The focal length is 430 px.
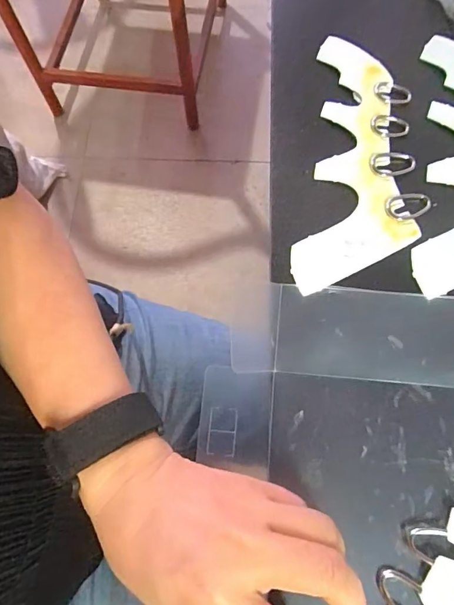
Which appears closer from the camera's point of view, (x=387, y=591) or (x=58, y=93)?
(x=387, y=591)

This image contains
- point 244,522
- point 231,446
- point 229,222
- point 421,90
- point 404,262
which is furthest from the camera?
point 229,222

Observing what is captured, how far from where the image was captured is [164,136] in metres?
1.196

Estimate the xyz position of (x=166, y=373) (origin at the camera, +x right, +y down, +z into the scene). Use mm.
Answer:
(-59, 70, 417)

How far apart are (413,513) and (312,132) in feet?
0.887

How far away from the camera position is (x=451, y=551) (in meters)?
0.230

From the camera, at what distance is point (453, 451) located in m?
0.253

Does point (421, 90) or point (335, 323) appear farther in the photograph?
point (421, 90)

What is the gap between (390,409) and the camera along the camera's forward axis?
26.2cm

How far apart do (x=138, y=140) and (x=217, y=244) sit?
38.6 centimetres

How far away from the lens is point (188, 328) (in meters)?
0.453

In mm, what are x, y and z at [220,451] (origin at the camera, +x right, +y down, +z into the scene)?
(-4, 89, 256)

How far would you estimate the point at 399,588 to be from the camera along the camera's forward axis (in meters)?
0.229

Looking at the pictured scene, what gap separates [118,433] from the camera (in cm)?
21.8

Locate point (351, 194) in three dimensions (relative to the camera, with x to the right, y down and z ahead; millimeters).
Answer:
(91, -79, 313)

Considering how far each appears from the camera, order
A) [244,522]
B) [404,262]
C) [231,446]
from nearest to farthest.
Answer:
[244,522]
[231,446]
[404,262]

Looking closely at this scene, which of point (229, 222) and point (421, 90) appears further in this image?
point (229, 222)

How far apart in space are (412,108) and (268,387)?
0.246m

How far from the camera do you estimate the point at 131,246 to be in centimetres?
112.4

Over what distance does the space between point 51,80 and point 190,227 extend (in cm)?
54.1

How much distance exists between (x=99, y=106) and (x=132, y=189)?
0.254m

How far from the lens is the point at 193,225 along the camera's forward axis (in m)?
1.146

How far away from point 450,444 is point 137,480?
0.182m
